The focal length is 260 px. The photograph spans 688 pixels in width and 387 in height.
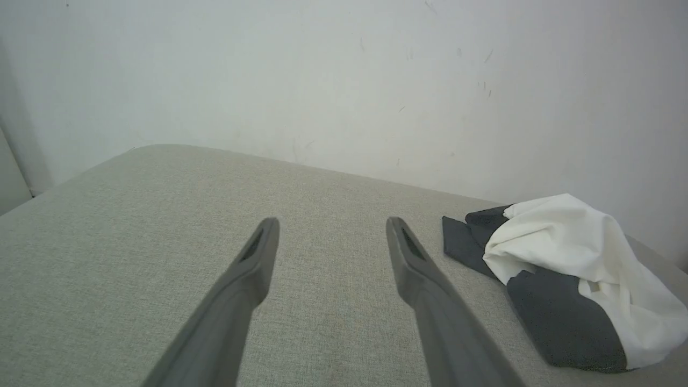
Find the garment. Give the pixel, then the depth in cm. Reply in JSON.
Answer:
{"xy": [570, 269], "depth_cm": 22.9}

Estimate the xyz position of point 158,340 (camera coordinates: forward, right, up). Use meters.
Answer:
(0.194, -0.137, -0.115)

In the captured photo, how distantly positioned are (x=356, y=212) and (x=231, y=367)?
31.5 centimetres

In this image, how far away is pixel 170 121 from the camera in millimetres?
657

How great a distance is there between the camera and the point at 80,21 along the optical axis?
0.549m

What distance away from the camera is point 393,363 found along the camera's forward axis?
0.681ft

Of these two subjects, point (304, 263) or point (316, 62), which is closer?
point (304, 263)

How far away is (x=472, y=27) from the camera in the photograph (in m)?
0.522

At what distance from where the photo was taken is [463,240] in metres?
0.347

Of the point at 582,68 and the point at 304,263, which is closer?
the point at 304,263

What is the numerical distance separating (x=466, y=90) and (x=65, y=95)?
3.200 ft

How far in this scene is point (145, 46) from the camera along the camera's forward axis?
57.3cm

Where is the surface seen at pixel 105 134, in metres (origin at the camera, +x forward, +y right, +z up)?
(0.684, -0.627, 0.142)

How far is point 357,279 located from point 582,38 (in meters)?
0.674

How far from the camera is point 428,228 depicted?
1.200 ft

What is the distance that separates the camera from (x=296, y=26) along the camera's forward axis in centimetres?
54.1

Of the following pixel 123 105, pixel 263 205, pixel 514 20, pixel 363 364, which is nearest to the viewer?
pixel 363 364

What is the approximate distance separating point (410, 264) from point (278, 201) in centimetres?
30.7
